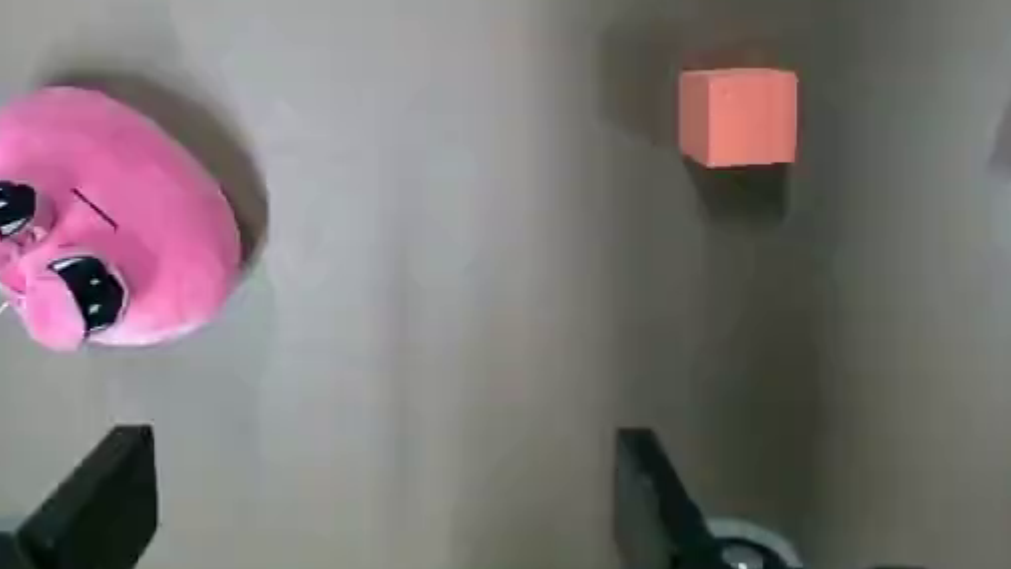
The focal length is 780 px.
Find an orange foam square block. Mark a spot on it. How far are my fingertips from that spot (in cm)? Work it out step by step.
Where the fingertips would meet: at (388, 441), depth ~ 15.6 cm
Orange foam square block: at (735, 109), depth ~ 51.8 cm
Ahead = object depth - fingertip depth = 51.8 - 15.6 = 36.2 cm
Right of the fingertips ~ 21.3 cm
Down from the fingertips ~ -10.4 cm
Total distance = sqrt(ahead**2 + right**2 + down**2) = sqrt(36.2**2 + 21.3**2 + (-10.4)**2) = 43.3 cm
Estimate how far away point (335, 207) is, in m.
0.596
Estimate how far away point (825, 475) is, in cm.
64.7
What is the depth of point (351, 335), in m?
0.619
